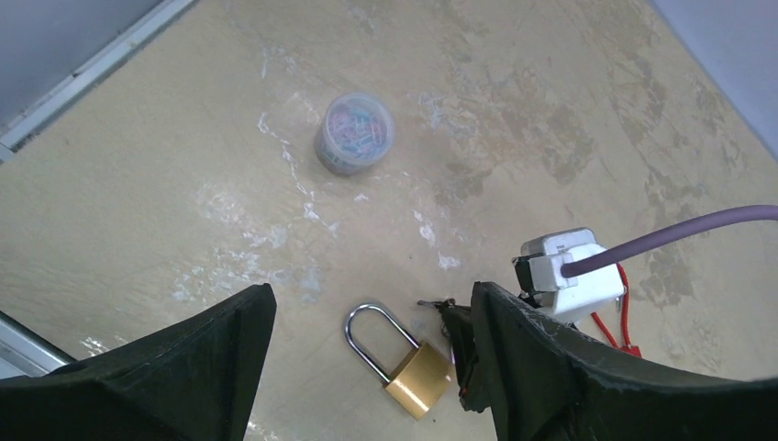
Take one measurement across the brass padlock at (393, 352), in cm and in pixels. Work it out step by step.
True size ≈ 11.3 cm
Edges: (351, 312), (440, 397)
Apparent size = √((440 − 351)² + (397 − 312)²) = 123 px
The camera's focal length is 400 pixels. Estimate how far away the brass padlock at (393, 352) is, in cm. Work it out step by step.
Distance from the camera = focal length × true size / apparent size = 400 × 11.3 / 123 = 36.7 cm
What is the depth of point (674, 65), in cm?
52.2
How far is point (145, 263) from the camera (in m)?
0.310
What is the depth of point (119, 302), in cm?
30.2
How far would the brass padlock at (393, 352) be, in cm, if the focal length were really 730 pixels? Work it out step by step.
Distance from the camera = focal length × true size / apparent size = 730 × 11.3 / 123 = 67.1 cm
